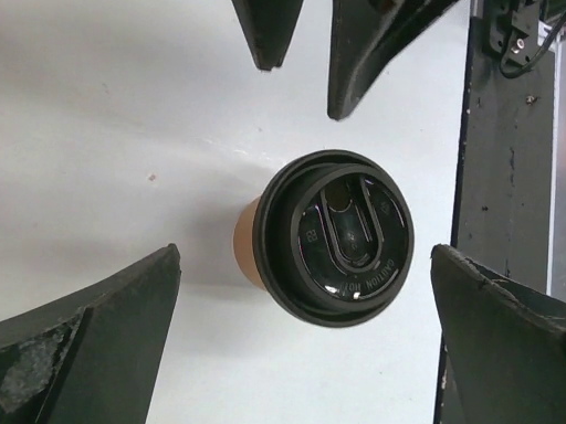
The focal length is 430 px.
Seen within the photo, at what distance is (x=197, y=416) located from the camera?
26.6cm

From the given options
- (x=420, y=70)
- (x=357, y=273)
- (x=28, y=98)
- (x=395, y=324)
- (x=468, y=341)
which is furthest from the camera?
(x=420, y=70)

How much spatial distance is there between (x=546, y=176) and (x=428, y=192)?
0.154m

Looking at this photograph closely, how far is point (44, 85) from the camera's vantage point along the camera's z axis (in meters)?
0.251

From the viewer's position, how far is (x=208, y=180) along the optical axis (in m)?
0.283

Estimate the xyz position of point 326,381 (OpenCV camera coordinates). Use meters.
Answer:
(0.031, 0.119, 0.302)

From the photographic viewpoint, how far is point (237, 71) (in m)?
0.298

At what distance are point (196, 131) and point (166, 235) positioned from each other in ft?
0.228

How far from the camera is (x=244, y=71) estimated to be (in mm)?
300

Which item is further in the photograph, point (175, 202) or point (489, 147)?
point (489, 147)

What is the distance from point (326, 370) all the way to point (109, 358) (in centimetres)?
22.9

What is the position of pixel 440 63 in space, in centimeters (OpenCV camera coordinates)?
(14.1, -13.3, 37.6)

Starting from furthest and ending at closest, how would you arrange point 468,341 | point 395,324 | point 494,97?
point 494,97
point 395,324
point 468,341

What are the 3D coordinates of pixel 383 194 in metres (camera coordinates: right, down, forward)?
(0.050, -0.009, 0.213)

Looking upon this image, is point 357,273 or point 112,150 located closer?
point 357,273

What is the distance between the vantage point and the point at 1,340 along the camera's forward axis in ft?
0.249

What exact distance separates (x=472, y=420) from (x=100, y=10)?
28.6cm

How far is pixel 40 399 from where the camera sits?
7.5cm

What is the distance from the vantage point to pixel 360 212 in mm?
211

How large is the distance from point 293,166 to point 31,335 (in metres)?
0.140

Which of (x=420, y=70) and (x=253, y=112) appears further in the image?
(x=420, y=70)

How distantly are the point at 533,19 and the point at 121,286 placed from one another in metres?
0.474

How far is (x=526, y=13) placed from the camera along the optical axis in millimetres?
411
